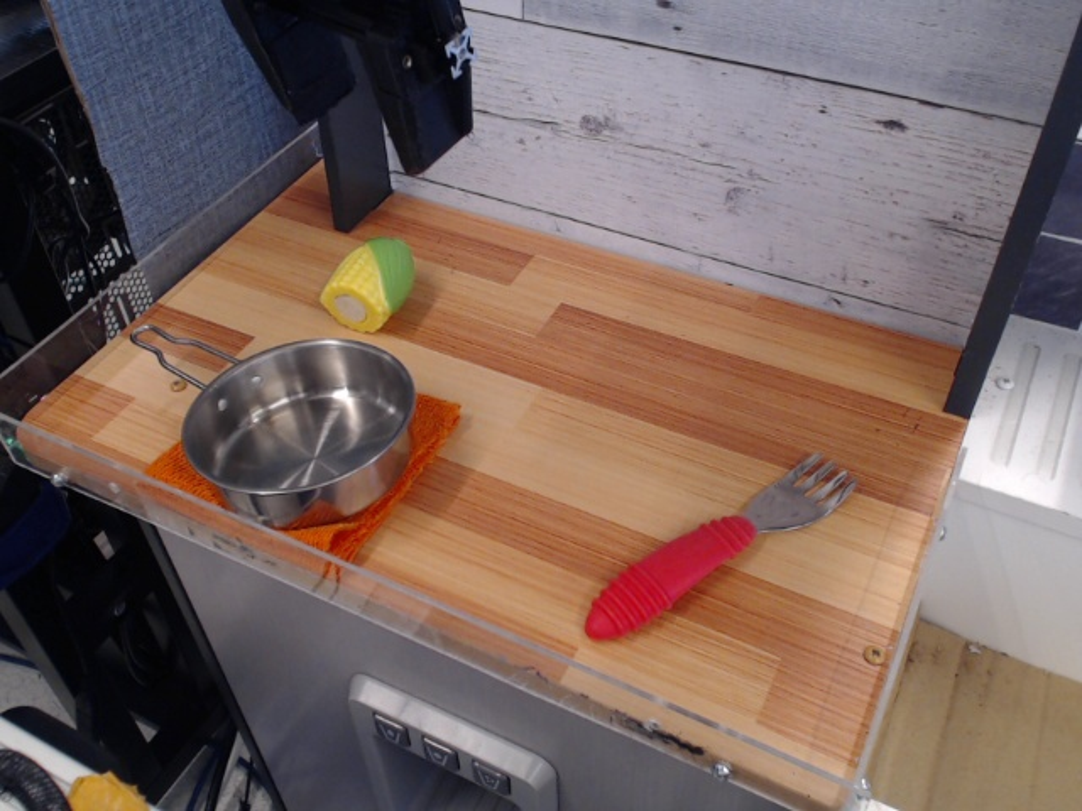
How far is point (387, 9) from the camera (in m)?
0.272
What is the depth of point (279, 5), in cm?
31.0
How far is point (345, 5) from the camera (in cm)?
28.9
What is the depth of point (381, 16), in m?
0.283
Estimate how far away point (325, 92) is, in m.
0.344
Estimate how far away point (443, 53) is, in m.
0.270
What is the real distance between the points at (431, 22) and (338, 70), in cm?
8.7
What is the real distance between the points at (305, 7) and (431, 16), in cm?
5.6
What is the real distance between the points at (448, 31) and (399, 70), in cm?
1.7
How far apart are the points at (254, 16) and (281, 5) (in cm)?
0.9
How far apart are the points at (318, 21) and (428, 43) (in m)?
0.049
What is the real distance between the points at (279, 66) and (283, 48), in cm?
0.6
